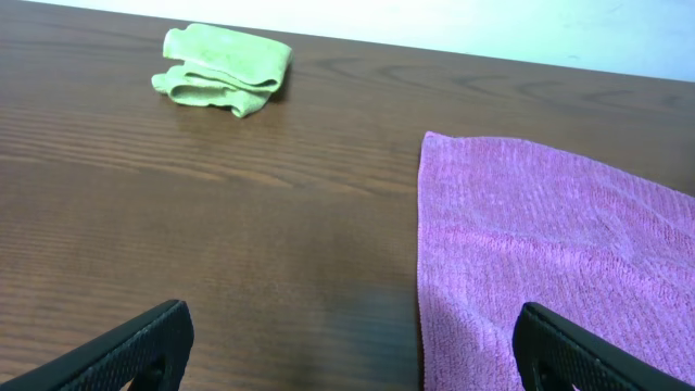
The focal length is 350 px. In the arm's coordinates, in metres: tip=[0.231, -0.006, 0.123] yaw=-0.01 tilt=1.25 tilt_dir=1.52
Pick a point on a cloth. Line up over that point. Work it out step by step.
Cloth: at (230, 74)
Going straight down, the gripper lands: below the image
Offset right in the image ~ -0.118 m
Offset up in the image ~ 0.312 m
Image right, in the arm's axes = (cos(yaw), sin(yaw)) = (cos(-0.01), sin(-0.01)) = (1.000, -0.010)
Image up, in the arm's axes = (-sin(yaw), cos(yaw)) = (0.010, 1.000)
Move = offset right * image right + offset up * image up = -0.118 * (1.000, -0.010) + 0.312 * (0.010, 1.000) = (-0.115, 0.313) m
New position = tip + move = (0.231, -0.006) + (-0.115, 0.313) = (0.116, 0.307) m
Length of the move = sqrt((-0.115)**2 + 0.313**2) = 0.333 m
Lined up already (within 0.02 m)? 0.333 >= 0.02, so no
